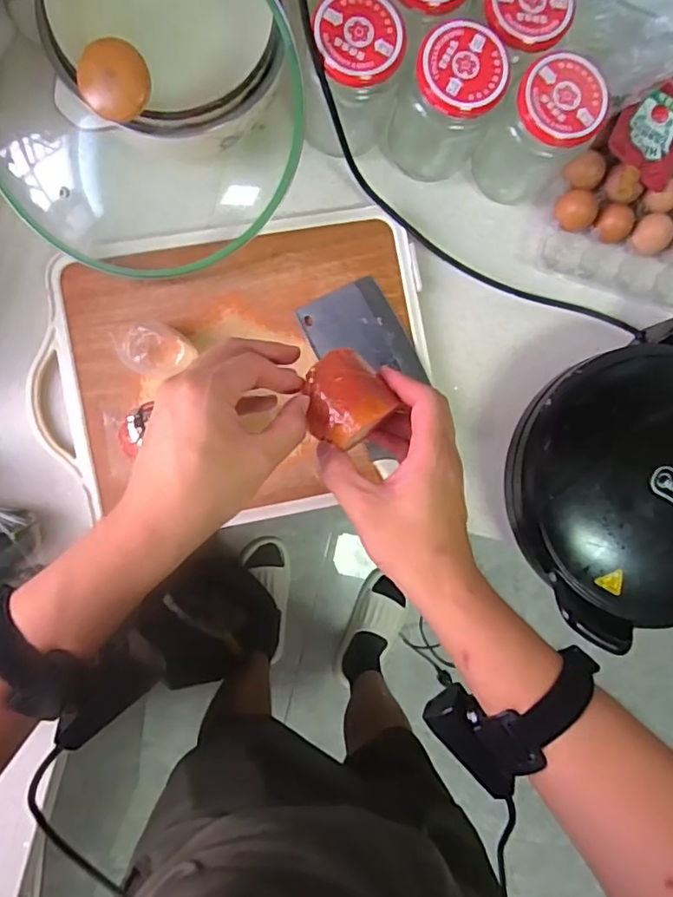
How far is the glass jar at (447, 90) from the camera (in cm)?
55.6
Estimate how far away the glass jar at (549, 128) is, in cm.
57.5
